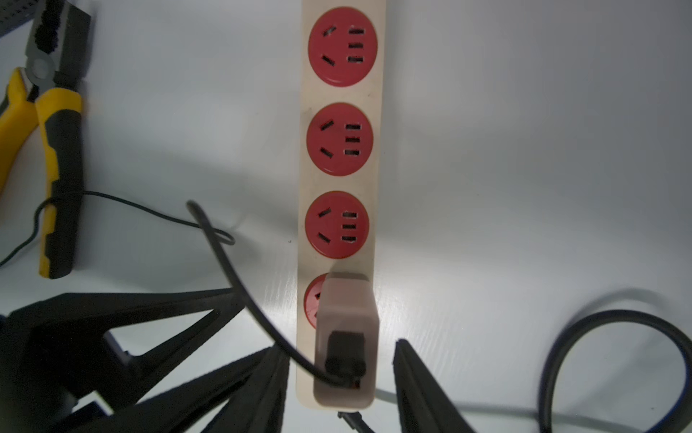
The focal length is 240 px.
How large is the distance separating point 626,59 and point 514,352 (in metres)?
0.187

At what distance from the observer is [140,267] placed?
18.3cm

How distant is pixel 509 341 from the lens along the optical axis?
6.71 inches

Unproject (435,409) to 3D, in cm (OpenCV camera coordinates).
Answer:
(2.4, 4.7, 6.2)

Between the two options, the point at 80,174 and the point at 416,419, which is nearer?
the point at 416,419

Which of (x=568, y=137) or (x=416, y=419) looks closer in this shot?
(x=416, y=419)

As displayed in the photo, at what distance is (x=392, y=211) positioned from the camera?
166 millimetres

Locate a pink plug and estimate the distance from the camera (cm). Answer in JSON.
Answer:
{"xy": [346, 307], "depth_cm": 9.8}

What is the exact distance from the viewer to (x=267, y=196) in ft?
0.560

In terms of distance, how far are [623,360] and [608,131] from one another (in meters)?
0.145

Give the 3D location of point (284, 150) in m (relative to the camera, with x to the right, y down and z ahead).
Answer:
(-0.038, -0.040, 0.167)

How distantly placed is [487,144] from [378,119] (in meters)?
0.078

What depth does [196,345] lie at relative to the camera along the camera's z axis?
14.1cm

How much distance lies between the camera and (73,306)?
107 mm

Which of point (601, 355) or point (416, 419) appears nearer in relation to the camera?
point (416, 419)

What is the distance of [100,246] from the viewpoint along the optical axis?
183 mm

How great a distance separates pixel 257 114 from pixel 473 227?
6.39 inches

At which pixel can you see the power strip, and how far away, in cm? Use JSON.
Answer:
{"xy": [338, 183], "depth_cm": 13.8}

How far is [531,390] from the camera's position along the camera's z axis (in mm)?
173
